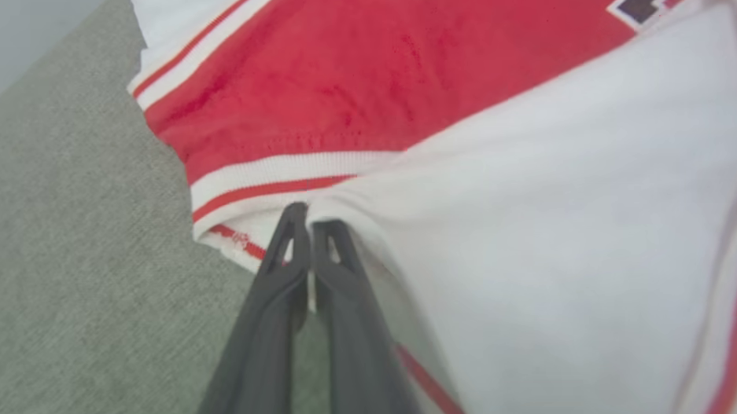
The depth of point (348, 15) is 15.0 cm.
The depth of the garment at (418, 72) is 13.6 cm.
Point (477, 255) sits 11.0 cm from the camera.
Between point (189, 60) and point (477, 283), the one that comes first in depth is point (477, 283).
The photo places point (371, 93) at a depth of 13.6 cm.
In this image, the depth of point (511, 139) is roughly 11.8 cm.
The depth of point (72, 246) is 14.0 cm.
